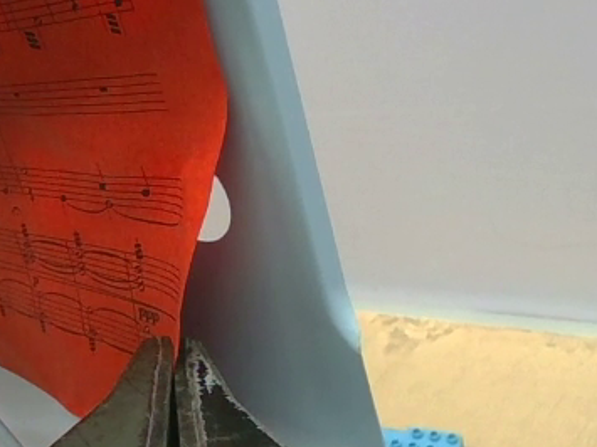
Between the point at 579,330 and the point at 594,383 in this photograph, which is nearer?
the point at 594,383

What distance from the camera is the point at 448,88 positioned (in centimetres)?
70.3

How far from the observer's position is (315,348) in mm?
140

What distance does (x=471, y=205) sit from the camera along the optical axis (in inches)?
30.31

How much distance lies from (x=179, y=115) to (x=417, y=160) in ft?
2.151

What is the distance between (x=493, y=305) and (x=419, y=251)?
0.323 ft

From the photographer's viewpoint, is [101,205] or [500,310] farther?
[500,310]

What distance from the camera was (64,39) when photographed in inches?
5.00

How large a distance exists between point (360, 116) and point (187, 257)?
0.639 metres

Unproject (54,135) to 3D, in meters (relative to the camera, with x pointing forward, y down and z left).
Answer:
(0.142, -0.018, 0.049)

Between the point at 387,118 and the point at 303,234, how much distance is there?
0.630m

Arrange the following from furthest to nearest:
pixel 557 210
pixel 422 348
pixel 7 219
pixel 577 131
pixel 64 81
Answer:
pixel 422 348, pixel 557 210, pixel 577 131, pixel 7 219, pixel 64 81

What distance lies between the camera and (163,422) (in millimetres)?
98

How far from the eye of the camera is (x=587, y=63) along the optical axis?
0.644 meters

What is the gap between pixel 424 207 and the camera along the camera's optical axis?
0.791m

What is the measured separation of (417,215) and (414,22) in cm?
21.2

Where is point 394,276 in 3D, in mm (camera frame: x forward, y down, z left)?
(867, 62, -106)

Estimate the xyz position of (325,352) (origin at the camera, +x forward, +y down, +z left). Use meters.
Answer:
(0.139, 0.024, -0.005)

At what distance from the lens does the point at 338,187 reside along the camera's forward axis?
0.821 m

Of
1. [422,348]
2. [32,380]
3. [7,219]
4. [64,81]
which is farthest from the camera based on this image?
[422,348]

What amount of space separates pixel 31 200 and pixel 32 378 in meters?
0.063

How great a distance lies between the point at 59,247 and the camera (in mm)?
160

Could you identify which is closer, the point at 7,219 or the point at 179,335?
the point at 179,335
